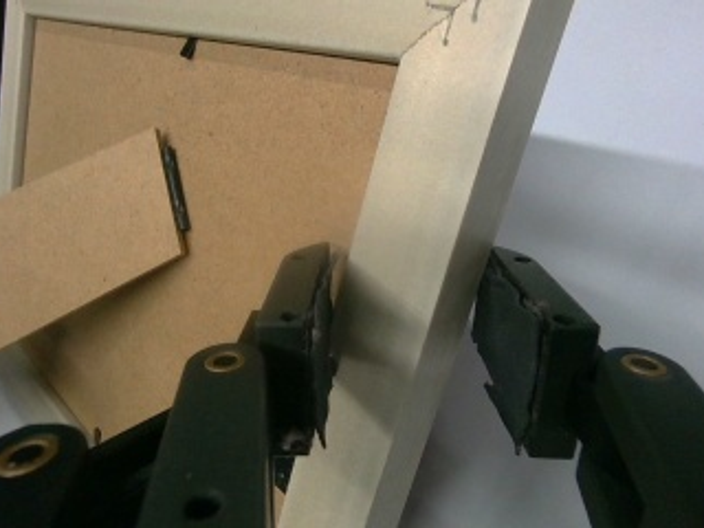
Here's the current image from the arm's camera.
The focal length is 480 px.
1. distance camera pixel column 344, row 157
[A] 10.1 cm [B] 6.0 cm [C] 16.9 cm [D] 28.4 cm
A
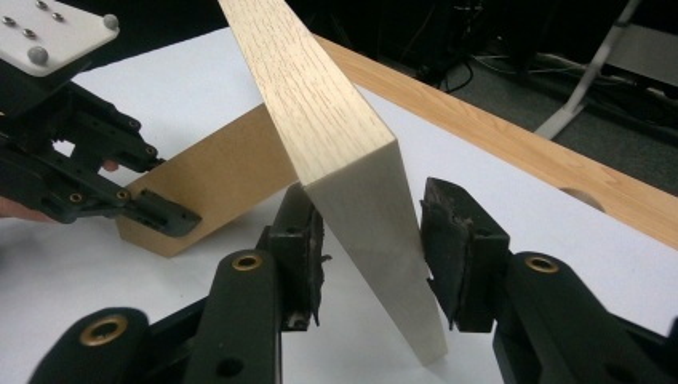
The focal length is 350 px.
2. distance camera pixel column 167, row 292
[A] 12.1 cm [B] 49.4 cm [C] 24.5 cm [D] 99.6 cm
C
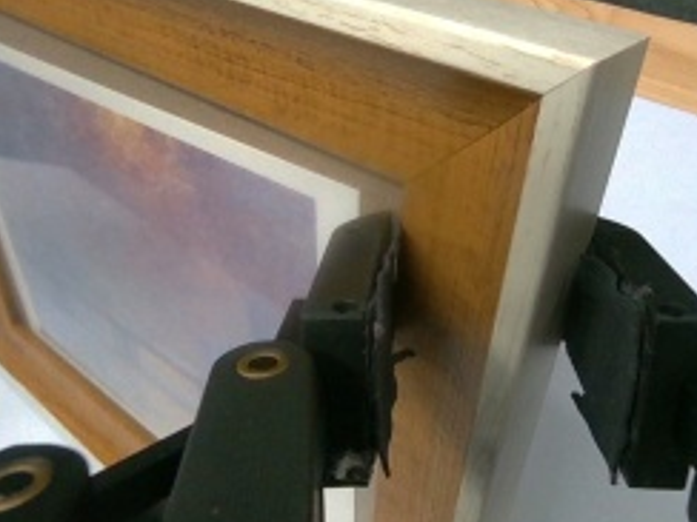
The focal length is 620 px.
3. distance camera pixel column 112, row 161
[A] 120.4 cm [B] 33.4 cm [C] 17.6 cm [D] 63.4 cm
C
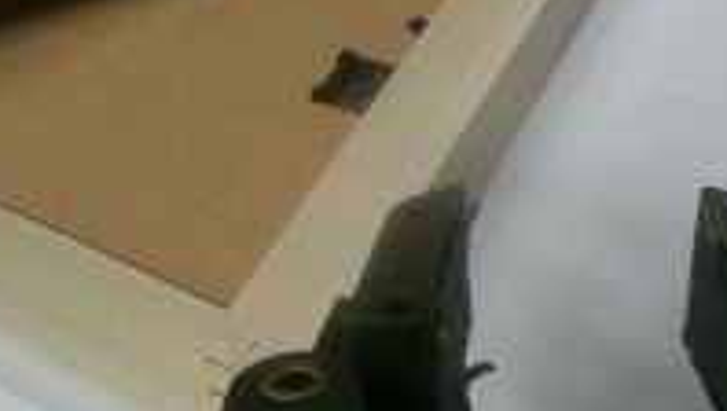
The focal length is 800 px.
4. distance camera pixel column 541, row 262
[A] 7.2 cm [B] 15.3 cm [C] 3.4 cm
B
